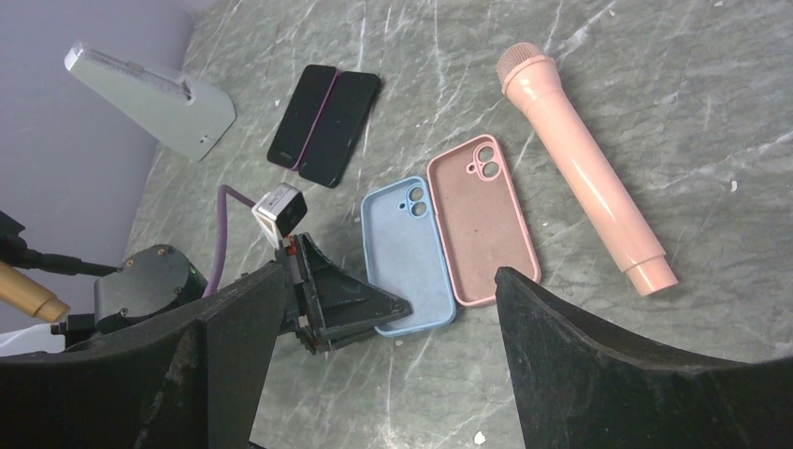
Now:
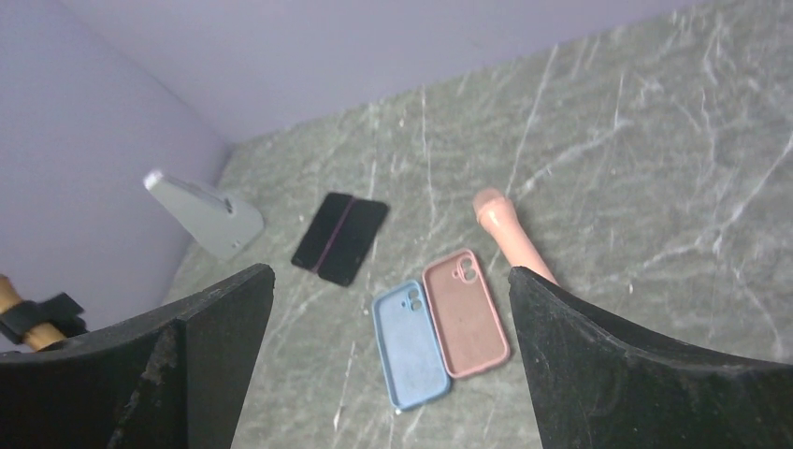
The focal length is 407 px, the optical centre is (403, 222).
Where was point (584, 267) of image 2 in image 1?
[660, 154]
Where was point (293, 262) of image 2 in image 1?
[269, 158]
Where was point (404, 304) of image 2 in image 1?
[403, 206]
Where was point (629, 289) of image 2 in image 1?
[731, 187]
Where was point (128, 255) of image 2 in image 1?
[86, 157]
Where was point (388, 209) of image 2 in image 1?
[382, 83]
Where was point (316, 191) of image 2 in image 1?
[293, 65]
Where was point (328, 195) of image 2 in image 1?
[307, 69]
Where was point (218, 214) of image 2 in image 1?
[173, 101]
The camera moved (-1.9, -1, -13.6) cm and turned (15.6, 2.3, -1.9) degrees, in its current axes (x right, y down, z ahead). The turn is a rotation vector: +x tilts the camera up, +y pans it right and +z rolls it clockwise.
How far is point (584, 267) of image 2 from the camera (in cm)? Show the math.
In image 1: (660, 154)
Lens distortion: small
Corrected for the turn = (660, 154) rotated by (-15.6, -2.3, 1.9) degrees = (637, 274)
Shift in x = 637 − 584 = 53 px
Pixels from centre = 637 − 403 = 234 px
Depth = (focal length × move right − pixels from centre × move ahead) ÷ shift = (407 × (-1.9) − 234 × (-13.6)) ÷ 53 = (-773.3 − (-3182.4)) ÷ 53 = 2409.1 ÷ 53 = 45.5 cm
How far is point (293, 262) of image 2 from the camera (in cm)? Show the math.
In image 1: (269, 158)
Lens distortion: small
Corrected for the turn = (269, 158) rotated by (-15.6, -2.3, 1.9) degrees = (252, 265)
Shift in x = 252 − 293 = -41 px
Pixels from centre = 252 − 403 = -151 px
Depth = (focal length × move right − pixels from centre × move ahead) ÷ shift = (407 × (-1.9) − (-151) × (-13.6)) ÷ (-41) = (-773.3 − 2053.6) ÷ (-41) = -2826.9 ÷ (-41) = 68.9 cm
